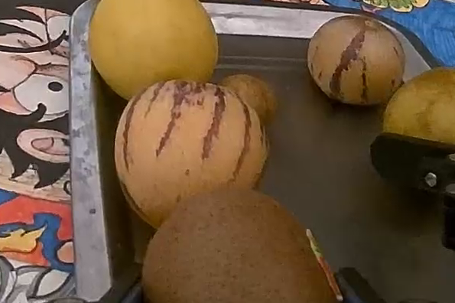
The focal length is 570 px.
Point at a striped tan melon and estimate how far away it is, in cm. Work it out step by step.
Location: (189, 138)
Endpoints: (117, 171), (255, 114)
Size in pixels = √((255 − 117)² + (171 − 114)²) = 149 px
True size ≈ 5.0 cm
Distance = focal length × true size / size in pixels = 570 × 5.0 / 149 = 19.1 cm
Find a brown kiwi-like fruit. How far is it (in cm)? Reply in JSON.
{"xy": [239, 297], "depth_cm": 12.1}
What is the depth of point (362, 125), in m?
0.277
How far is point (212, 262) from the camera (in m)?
0.126
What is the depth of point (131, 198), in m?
0.184
